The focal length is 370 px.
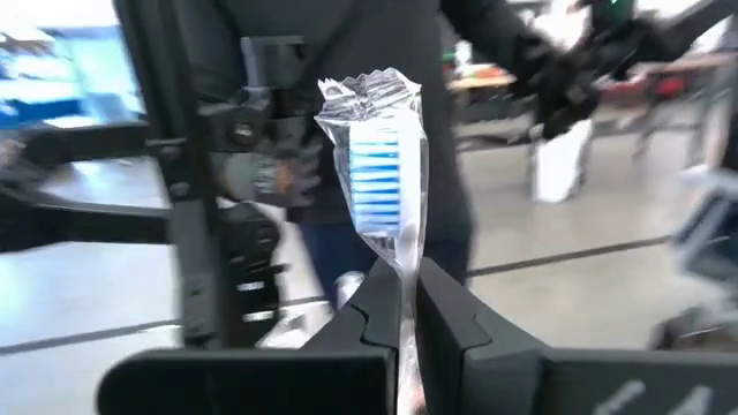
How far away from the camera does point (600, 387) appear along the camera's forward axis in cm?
3.5

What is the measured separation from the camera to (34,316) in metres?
2.107

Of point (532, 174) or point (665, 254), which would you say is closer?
point (665, 254)

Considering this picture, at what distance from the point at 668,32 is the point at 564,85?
0.157 meters

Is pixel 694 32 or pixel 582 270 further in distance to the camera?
pixel 582 270

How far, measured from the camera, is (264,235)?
0.483 meters

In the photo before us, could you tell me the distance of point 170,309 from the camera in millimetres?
2080

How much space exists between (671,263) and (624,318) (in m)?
0.667

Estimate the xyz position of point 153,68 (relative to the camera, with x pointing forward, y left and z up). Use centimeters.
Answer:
(18.6, 10.7, 7.0)

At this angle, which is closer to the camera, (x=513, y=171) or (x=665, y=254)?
(x=665, y=254)

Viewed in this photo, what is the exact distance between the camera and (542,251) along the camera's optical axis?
230.8cm

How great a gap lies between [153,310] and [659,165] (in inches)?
171.53

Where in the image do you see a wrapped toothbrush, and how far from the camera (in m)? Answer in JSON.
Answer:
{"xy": [375, 183], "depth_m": 0.085}

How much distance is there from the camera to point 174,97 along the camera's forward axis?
19.3cm

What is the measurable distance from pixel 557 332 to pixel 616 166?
9.004 feet

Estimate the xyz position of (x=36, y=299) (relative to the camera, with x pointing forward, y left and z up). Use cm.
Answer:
(227.7, 203.4, -55.2)

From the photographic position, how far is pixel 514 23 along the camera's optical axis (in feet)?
1.989

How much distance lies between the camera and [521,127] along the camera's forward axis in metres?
3.354
